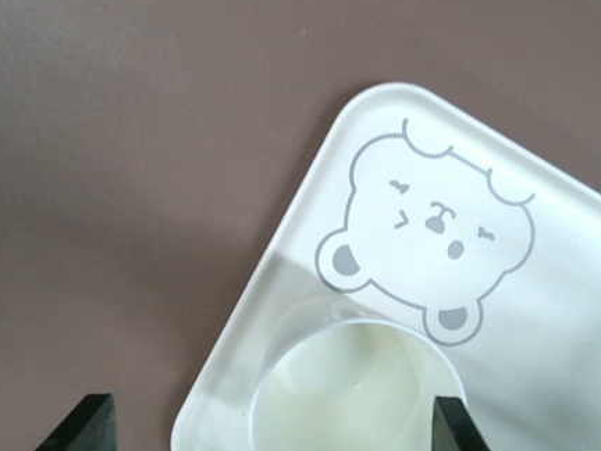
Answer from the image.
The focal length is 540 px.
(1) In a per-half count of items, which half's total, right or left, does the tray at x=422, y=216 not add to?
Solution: left
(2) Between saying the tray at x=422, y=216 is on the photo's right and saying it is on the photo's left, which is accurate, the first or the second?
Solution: the first
